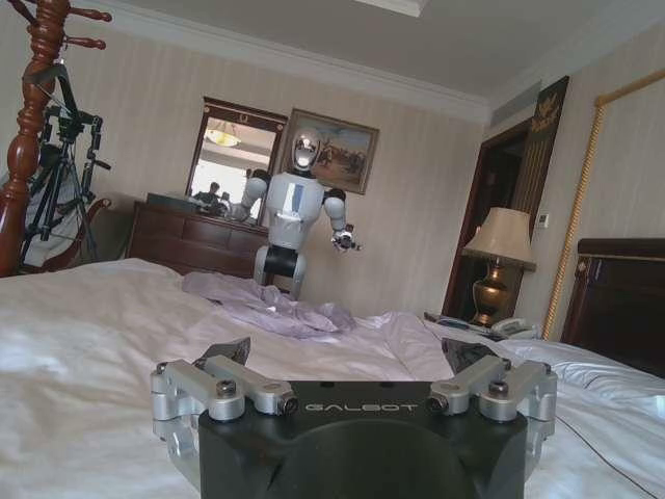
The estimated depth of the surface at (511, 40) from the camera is 2.75 metres.
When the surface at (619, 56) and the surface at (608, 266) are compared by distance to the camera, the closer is the surface at (608, 266).
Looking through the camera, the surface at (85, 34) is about 3.51 metres away.
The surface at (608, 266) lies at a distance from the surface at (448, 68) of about 2.19 metres.
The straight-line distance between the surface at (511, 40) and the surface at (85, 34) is 3.47 metres.
